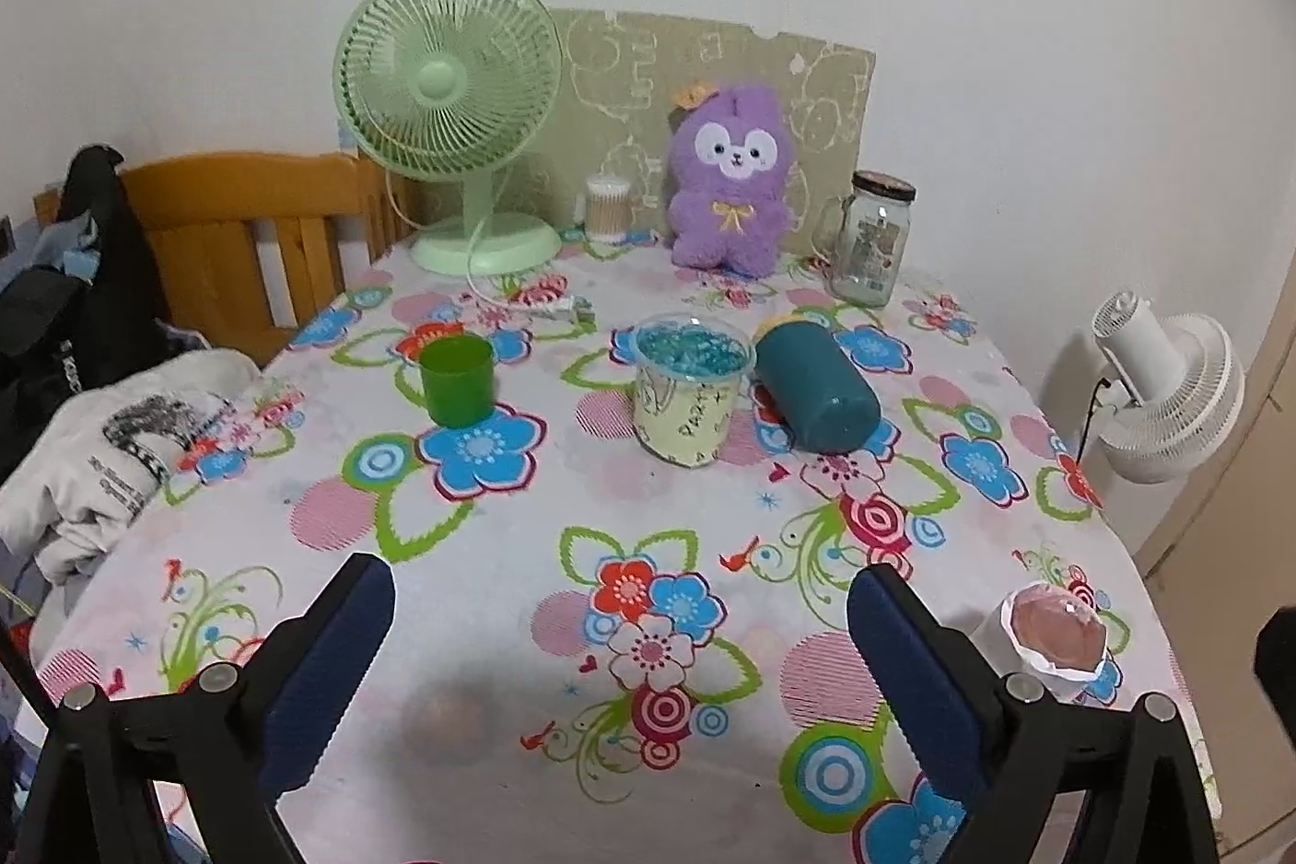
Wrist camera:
If a finger tracing straight across the picture must touch the green fan before the dark teal cup seen at x=814, y=384, does it start from the left or right?
[1] right
[2] left
2
To make the dark teal cup seen at x=814, y=384's bounding box enclose the green fan as well, do you extend it on the left or right side?
[1] right
[2] left
2
If a scanner read this picture from top to bottom, which of the green fan or the small green cup seen at x=457, y=379 would get scanned last?
[1] the small green cup
[2] the green fan
1
In standard image coordinates, where y grows downward, which of the small green cup seen at x=457, y=379 or the green fan has the smaller y value?
[1] the green fan
[2] the small green cup
1
